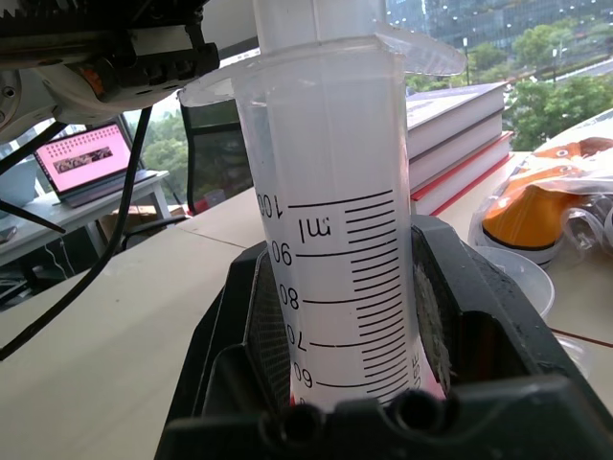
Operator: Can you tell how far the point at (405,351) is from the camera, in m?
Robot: The point at (405,351) sits about 0.090 m away.
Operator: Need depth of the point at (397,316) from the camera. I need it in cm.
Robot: It's about 8.6 cm away.
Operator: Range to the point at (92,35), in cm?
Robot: Around 11.0 cm.
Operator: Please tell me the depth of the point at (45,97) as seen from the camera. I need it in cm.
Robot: Approximately 16.6 cm.
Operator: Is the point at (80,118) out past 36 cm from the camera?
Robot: Nope.
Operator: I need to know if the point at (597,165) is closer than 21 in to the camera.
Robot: Yep.
